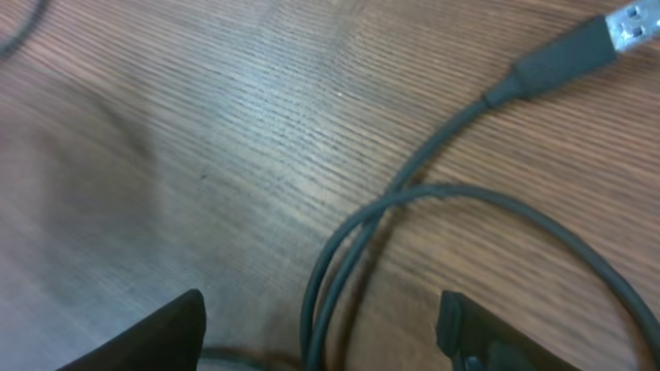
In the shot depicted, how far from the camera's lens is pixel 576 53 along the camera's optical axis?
103mm

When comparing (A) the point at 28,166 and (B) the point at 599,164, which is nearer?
(B) the point at 599,164

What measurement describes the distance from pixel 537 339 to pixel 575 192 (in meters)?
0.05

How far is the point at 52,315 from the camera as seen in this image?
0.14 metres

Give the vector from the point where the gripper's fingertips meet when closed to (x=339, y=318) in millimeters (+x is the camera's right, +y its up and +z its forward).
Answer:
(5, -11, 19)

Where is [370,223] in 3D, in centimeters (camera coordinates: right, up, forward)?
(1.5, -1.3, 11.7)

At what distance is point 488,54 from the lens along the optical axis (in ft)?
0.40

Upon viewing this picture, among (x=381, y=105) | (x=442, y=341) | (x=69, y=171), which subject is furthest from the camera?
(x=69, y=171)

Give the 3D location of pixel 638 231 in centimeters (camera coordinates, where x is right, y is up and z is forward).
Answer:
(9.2, -1.4, 9.8)

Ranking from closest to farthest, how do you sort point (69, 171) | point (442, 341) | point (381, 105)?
point (442, 341)
point (381, 105)
point (69, 171)

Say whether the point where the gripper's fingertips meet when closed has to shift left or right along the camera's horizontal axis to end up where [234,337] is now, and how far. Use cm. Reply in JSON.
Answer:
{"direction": "left", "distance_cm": 3.3}

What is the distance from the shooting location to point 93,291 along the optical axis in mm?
141

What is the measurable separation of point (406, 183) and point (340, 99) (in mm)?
43

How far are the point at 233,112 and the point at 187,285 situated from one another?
7.3 centimetres

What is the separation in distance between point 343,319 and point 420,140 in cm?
6.8

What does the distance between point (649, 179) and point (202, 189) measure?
6.06 inches

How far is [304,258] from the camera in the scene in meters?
0.12

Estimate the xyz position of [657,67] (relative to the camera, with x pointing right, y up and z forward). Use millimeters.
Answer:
(106, 38, 107)

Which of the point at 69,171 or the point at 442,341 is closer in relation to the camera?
the point at 442,341

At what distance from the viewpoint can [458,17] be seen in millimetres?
127

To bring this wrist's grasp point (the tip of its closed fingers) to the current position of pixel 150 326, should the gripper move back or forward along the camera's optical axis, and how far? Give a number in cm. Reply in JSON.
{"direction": "back", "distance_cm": 2.6}

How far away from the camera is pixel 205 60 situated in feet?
0.50

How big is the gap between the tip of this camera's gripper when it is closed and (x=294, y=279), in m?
0.03

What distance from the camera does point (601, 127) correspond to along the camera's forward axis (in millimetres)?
107

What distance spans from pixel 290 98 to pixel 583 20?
0.11m

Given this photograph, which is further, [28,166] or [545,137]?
[28,166]

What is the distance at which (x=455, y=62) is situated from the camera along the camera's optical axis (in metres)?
0.12
